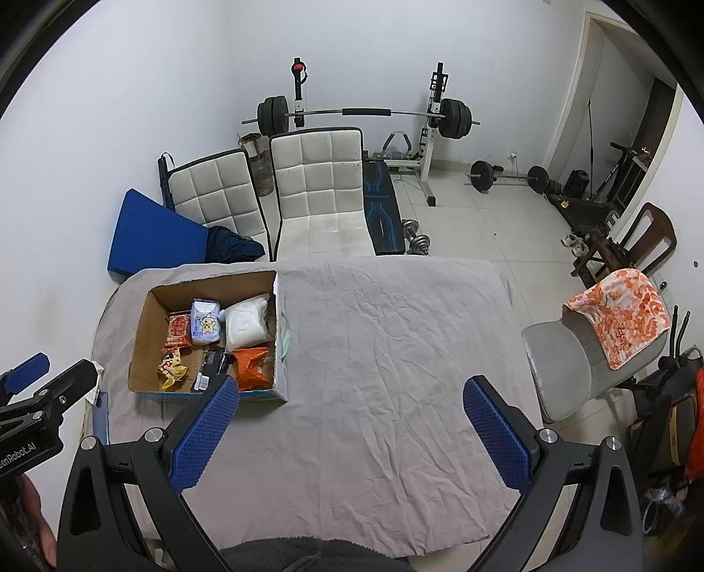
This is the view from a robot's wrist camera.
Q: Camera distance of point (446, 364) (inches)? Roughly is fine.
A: Point (446, 364) sits about 21 in away.
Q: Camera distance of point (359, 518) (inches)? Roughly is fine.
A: Point (359, 518) sits about 14 in away.
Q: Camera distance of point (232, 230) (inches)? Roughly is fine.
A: Point (232, 230) sits about 44 in away.
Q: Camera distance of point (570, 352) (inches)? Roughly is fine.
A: Point (570, 352) sits about 33 in away.
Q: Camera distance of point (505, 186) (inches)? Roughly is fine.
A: Point (505, 186) sits about 87 in away.
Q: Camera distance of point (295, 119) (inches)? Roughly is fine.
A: Point (295, 119) sits about 62 in away.
